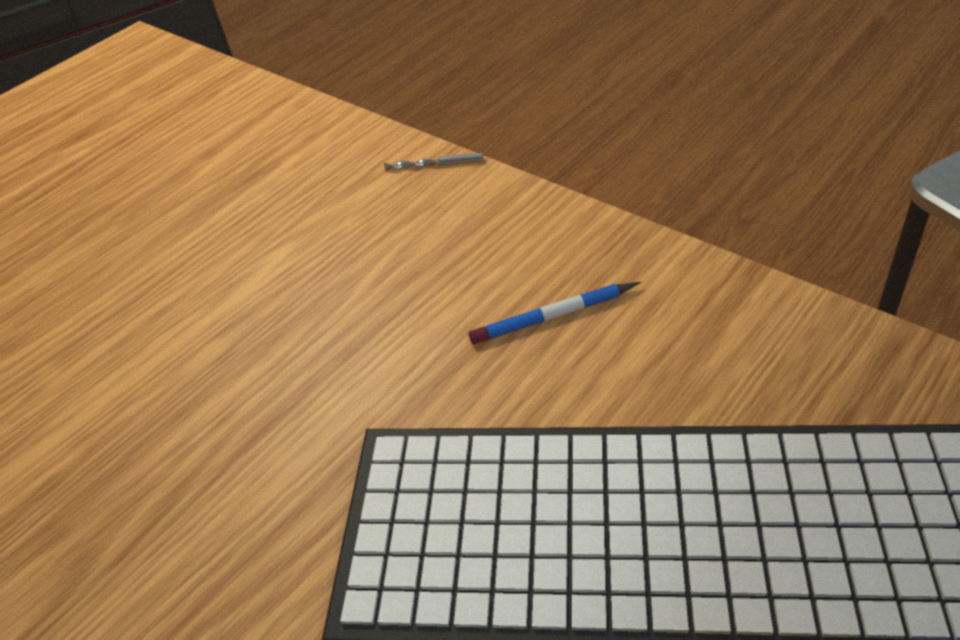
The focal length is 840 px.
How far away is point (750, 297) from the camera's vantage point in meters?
0.555

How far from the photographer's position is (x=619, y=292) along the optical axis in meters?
0.564

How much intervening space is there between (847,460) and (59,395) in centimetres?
49.6

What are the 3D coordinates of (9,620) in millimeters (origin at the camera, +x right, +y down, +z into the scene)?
(-256, 164, 458)

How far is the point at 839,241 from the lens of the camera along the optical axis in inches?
67.56

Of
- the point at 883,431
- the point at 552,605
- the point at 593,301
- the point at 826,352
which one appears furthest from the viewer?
the point at 593,301

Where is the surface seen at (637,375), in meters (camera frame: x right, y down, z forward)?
(0.098, 0.034, 0.521)

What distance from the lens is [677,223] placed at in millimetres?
1814

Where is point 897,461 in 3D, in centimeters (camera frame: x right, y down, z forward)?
(22.0, 7.4, 44.3)

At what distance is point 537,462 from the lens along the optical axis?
0.470 meters

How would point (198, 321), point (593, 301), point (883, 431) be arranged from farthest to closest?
point (198, 321) → point (593, 301) → point (883, 431)

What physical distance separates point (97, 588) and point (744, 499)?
0.354 meters

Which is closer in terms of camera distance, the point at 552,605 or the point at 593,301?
the point at 552,605

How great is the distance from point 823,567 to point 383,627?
21.5 cm

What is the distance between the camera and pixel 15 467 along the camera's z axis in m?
0.532

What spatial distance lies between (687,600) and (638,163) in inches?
65.79

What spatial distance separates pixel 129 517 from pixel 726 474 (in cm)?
34.2

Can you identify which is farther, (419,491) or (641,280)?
(641,280)

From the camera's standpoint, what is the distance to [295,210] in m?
0.681

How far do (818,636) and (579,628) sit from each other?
0.357 feet

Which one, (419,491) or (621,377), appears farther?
(621,377)

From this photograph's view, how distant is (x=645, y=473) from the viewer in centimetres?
45.3

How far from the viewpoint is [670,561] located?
41.7 cm
